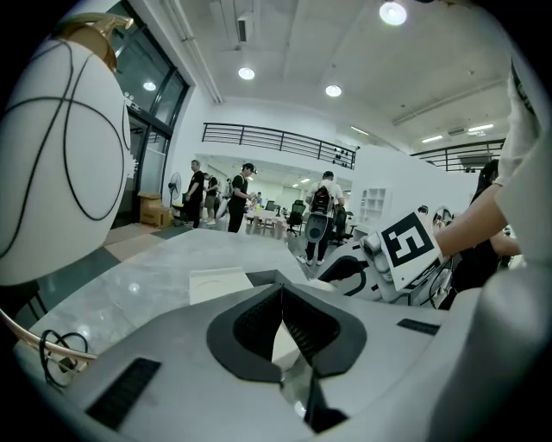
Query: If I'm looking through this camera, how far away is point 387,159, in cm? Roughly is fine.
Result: 289cm
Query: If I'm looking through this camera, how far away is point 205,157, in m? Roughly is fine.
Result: 4.48m
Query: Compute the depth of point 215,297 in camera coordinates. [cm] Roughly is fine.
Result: 21cm
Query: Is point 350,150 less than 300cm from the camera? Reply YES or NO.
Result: NO
